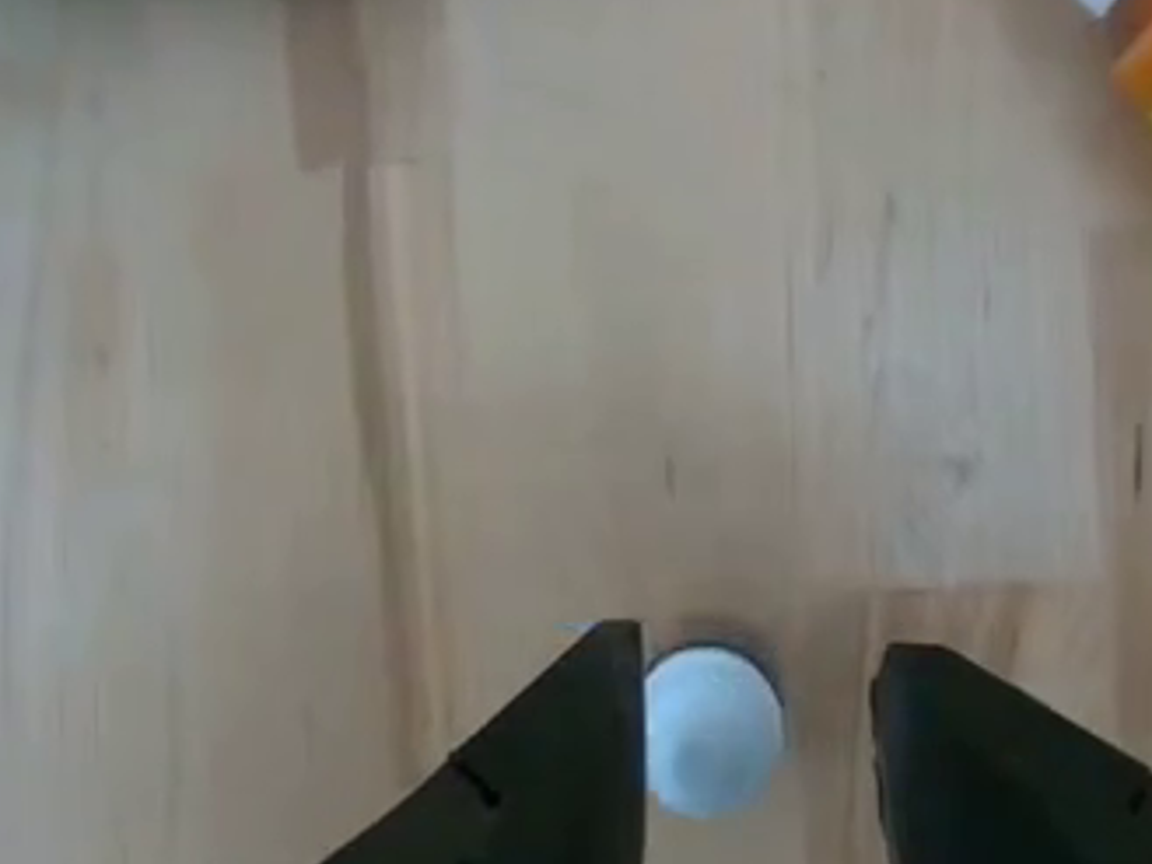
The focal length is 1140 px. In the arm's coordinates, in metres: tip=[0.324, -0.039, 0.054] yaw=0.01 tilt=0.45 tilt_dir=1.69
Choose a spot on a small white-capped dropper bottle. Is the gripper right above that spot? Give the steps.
Small white-capped dropper bottle: pixel (709, 725)
Spot straight below the gripper: (761, 649)
Error right in the picture ≈ -0.006 m
Error up in the picture ≈ -0.007 m
Picture right, in the arm's axes = (cos(yaw), sin(yaw)) = (cos(0.01), sin(0.01)) = (1.000, 0.010)
Picture up, in the arm's axes = (-sin(yaw), cos(yaw)) = (-0.010, 1.000)
Move = error right × picture right + error up × picture up = -0.006 × (1.000, 0.010) + (-0.007) × (-0.010, 1.000) = (-0.006, -0.007) m
Target = tip + move = (0.324, -0.039) + (-0.006, -0.007) = (0.318, -0.046) m
Distance to move = √((-0.006)² + (-0.007)²) = 0.009 m
Lined up (within 0.02 m)? 0.009 < 0.02, so yes
